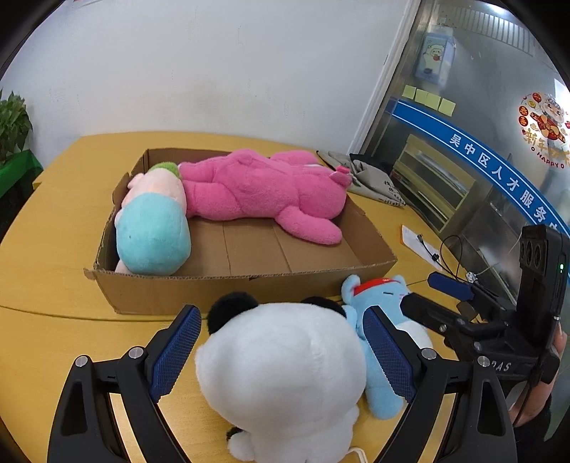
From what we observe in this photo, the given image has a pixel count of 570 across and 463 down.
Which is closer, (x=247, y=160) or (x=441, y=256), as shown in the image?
(x=247, y=160)

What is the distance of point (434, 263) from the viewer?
22.03 inches

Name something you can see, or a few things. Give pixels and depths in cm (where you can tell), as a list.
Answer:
- cardboard box (249, 289)
- panda plush (281, 370): 13.7 cm

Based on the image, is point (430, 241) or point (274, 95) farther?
point (274, 95)

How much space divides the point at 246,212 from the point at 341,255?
207mm

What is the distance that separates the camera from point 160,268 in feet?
0.724

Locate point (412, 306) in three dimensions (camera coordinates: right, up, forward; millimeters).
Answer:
(91, -44, 130)

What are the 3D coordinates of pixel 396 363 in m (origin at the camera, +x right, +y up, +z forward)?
(0.046, -0.049, 0.070)

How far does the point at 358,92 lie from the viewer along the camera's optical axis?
83.1 centimetres

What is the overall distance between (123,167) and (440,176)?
1.146 metres

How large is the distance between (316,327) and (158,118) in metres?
0.917

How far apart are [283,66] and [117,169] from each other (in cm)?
72.1

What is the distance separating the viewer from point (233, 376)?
0.455ft

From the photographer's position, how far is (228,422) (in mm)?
171

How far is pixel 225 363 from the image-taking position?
14.5 cm

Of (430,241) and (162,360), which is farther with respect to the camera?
(430,241)

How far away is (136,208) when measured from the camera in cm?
21.6

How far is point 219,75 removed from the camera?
2.065ft
